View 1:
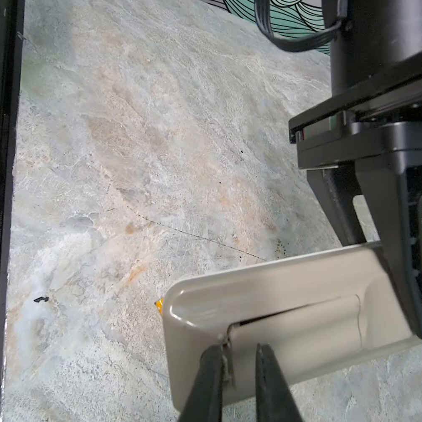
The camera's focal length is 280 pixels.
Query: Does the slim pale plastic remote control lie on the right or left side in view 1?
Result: right
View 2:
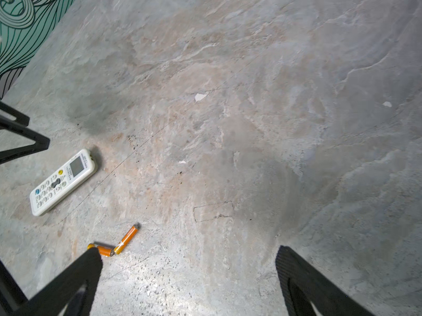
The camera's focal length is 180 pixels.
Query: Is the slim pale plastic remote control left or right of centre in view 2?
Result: left
